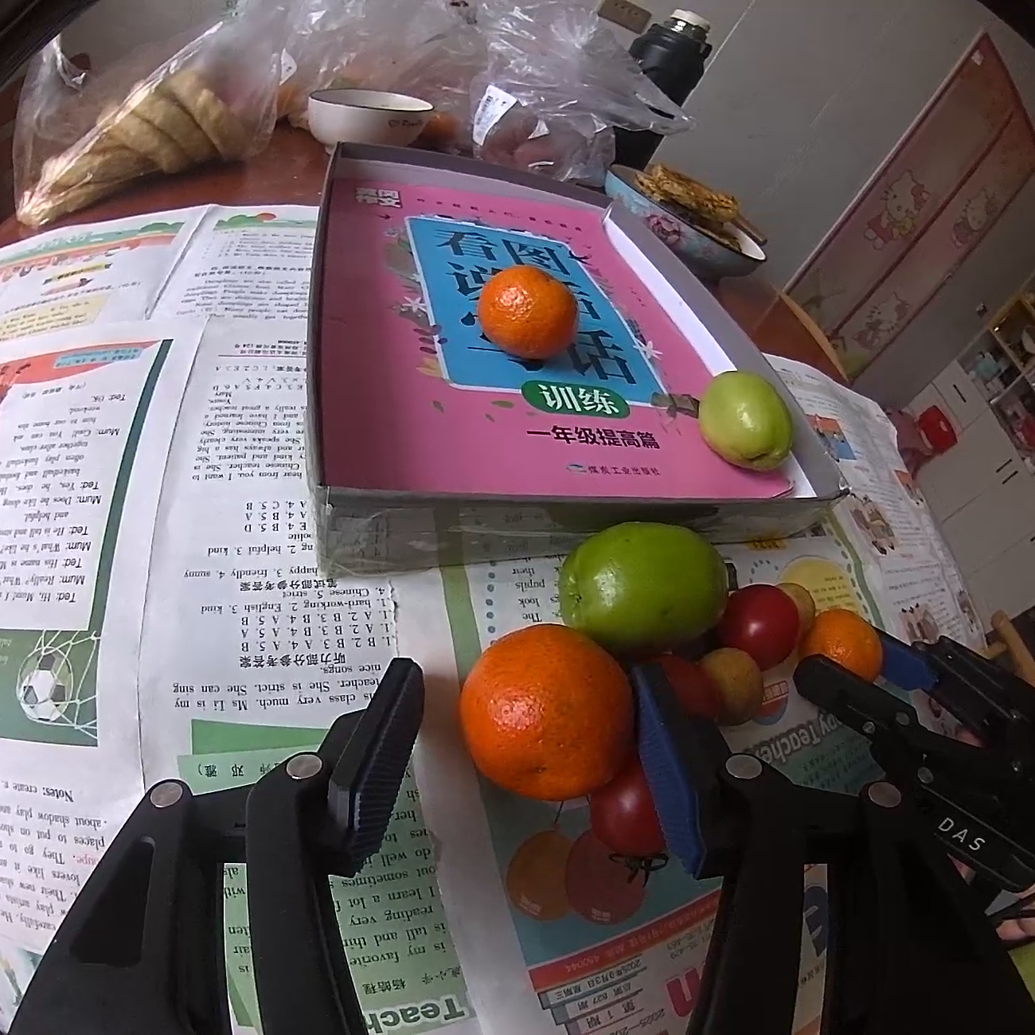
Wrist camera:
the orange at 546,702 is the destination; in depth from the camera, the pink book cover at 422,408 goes closer
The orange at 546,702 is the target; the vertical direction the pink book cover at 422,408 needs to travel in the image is down.
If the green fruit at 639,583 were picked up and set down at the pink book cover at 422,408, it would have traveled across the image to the left.
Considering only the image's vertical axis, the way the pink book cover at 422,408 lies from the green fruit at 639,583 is up.
